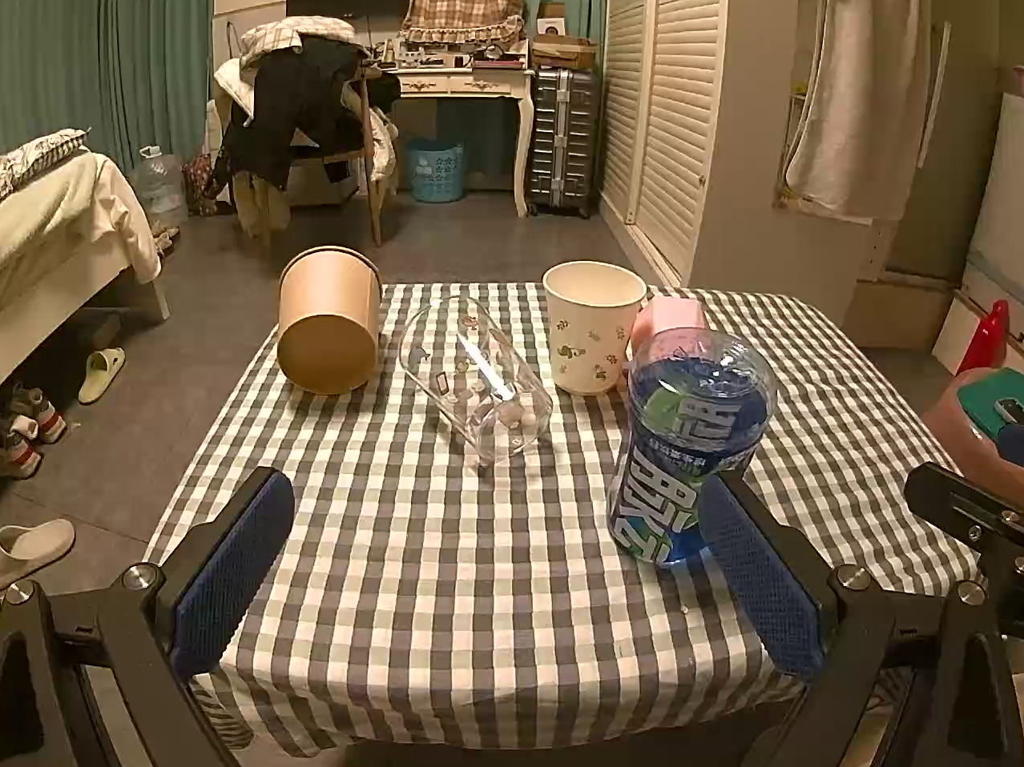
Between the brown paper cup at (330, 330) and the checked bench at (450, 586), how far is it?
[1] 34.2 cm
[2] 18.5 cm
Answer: 2
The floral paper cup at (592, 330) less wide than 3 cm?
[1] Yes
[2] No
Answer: 2
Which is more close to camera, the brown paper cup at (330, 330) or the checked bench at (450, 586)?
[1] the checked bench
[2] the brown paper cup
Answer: 1
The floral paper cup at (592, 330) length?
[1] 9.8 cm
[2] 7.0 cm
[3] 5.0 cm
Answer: 1
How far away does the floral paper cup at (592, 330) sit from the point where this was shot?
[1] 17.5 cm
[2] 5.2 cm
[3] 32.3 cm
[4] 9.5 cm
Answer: 3
